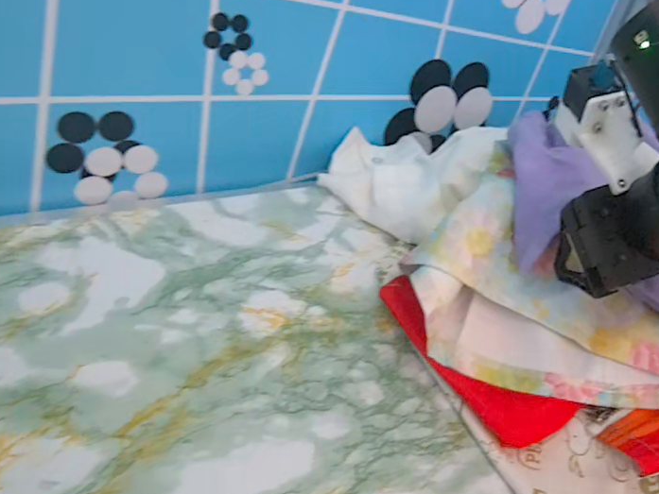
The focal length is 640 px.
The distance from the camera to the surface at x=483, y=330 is 49.7 centimetres.
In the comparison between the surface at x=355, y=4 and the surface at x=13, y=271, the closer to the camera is the surface at x=13, y=271.
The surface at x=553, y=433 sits 46.3 centimetres from the camera.
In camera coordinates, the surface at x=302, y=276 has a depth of 58.2 centimetres.
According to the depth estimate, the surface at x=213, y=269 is 56.7 centimetres from the camera.
